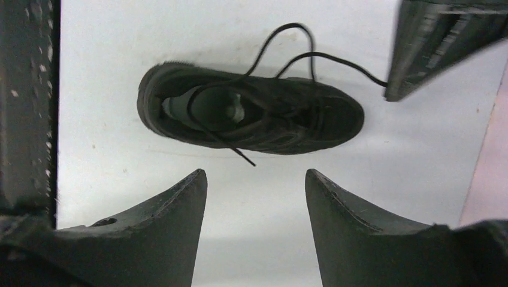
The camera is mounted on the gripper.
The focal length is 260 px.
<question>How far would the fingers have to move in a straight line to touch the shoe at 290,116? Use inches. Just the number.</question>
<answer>4.9</answer>
